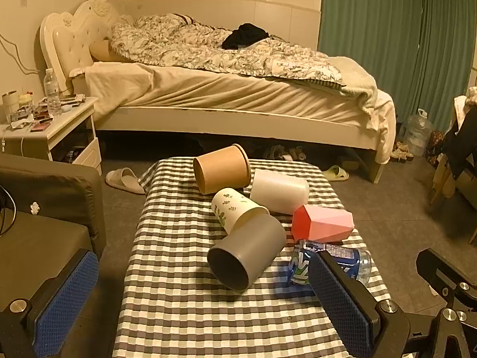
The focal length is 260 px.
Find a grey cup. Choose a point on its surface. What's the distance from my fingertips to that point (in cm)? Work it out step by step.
Where the fingertips would meet: at (202, 245), depth ~ 13.1 cm
Grey cup: at (243, 255), depth ~ 29.5 cm
Ahead = object depth - fingertip depth = 29.5 - 13.1 = 16.4 cm
Right of the fingertips ~ 4.9 cm
Down from the fingertips ~ 5.6 cm
Distance = sqrt(ahead**2 + right**2 + down**2) = sqrt(16.4**2 + 4.9**2 + 5.6**2) = 18.0 cm
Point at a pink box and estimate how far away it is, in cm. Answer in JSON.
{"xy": [319, 223], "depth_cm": 35.8}
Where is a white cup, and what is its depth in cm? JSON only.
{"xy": [282, 193], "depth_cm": 42.2}
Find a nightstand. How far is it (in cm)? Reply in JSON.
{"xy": [28, 144], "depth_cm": 82.1}
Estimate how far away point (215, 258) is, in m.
0.335
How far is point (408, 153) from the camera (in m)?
1.785
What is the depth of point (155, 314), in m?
0.284
